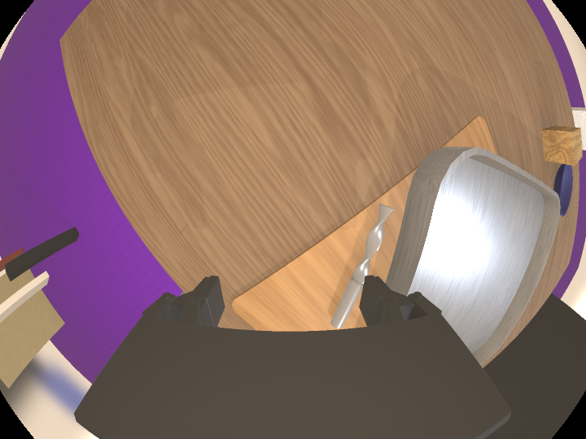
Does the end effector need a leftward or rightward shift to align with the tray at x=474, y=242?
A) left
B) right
B)
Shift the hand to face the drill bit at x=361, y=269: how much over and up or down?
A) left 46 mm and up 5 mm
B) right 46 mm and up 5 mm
B)
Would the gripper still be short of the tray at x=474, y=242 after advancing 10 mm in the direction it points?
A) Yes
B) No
A)
